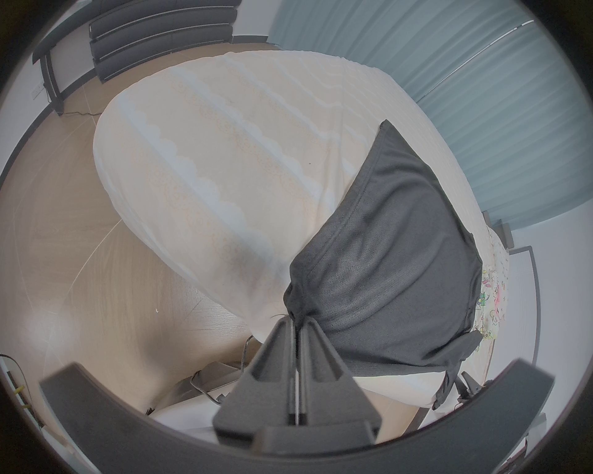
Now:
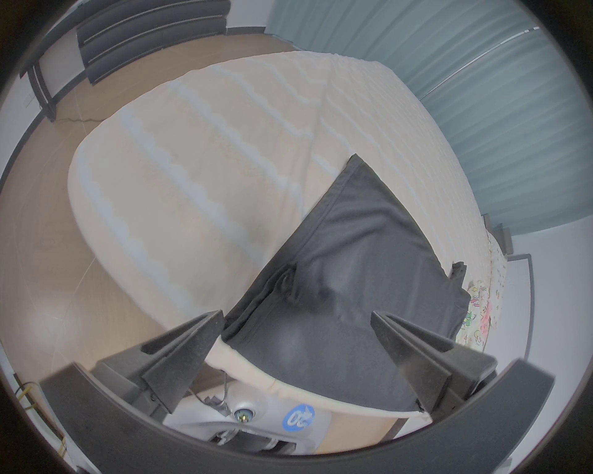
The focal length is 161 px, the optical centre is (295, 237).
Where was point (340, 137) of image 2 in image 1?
[360, 116]
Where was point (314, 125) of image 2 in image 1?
[339, 104]
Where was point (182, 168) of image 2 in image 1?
[236, 110]
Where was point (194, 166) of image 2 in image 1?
[248, 111]
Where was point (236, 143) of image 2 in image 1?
[281, 103]
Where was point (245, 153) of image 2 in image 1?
[290, 111]
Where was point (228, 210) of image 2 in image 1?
[282, 146]
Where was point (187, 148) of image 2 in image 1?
[239, 98]
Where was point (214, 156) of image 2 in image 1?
[265, 108]
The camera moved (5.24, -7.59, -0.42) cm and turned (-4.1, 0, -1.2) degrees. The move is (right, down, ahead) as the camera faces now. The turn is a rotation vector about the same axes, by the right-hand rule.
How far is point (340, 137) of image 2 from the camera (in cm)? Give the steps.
Same point in image 1: (360, 116)
Lens distortion: too large to triangulate
Estimated depth ~ 23.2 cm
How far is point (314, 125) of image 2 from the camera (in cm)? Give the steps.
Same point in image 1: (339, 104)
Lens distortion: too large to triangulate
Estimated depth ~ 21.0 cm
